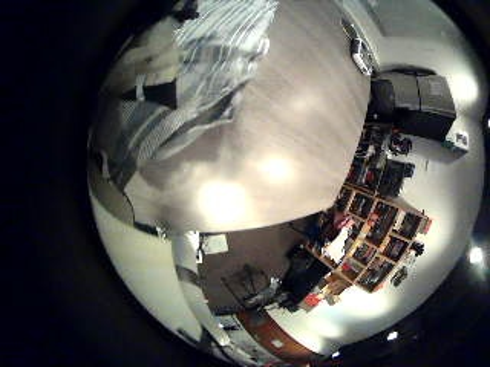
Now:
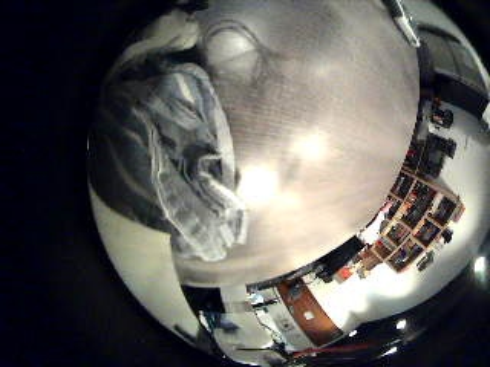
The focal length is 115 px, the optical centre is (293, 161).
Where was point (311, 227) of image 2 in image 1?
[281, 146]
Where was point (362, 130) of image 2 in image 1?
[313, 97]
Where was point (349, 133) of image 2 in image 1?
[306, 94]
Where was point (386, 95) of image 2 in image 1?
[330, 90]
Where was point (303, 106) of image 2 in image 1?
[288, 73]
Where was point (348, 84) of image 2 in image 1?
[307, 75]
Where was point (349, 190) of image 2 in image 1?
[307, 132]
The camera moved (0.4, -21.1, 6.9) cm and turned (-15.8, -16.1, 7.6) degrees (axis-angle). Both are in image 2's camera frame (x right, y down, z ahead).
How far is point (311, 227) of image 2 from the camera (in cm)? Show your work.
In image 1: (281, 146)
Lens distortion: too large to triangulate
Depth: about 17.0 cm
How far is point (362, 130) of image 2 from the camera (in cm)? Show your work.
In image 1: (313, 97)
Lens distortion: too large to triangulate
Depth: about 13.5 cm
